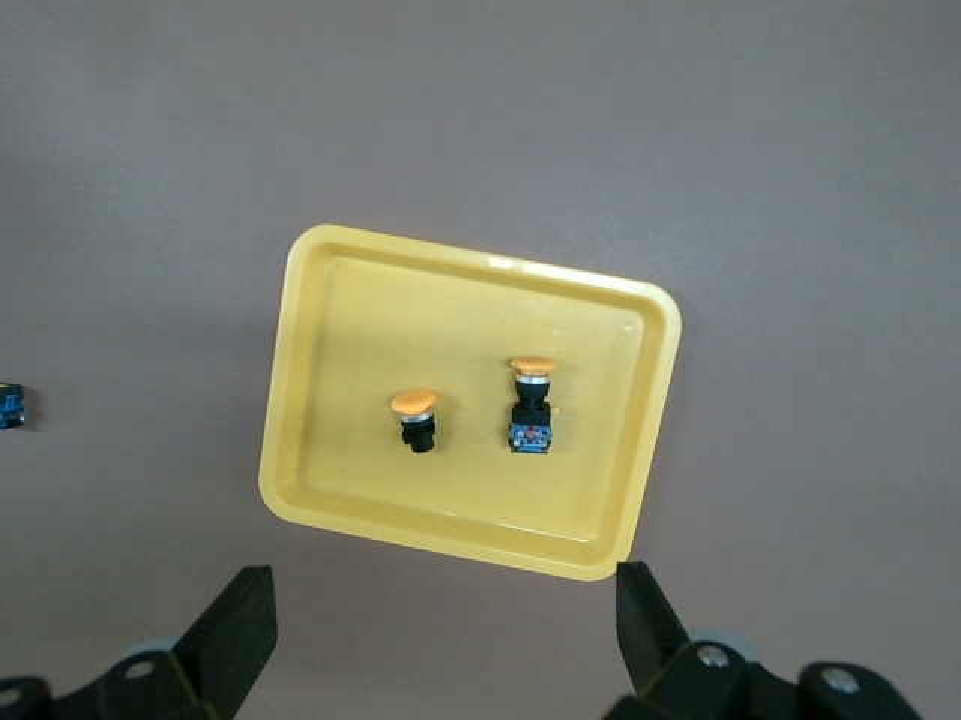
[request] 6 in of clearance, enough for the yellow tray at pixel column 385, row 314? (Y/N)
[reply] N
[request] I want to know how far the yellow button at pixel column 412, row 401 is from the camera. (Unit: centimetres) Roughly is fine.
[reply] approximately 50 cm
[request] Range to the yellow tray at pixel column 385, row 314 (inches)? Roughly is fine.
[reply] approximately 20 in
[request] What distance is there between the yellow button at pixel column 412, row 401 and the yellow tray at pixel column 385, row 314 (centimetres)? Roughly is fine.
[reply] approximately 8 cm
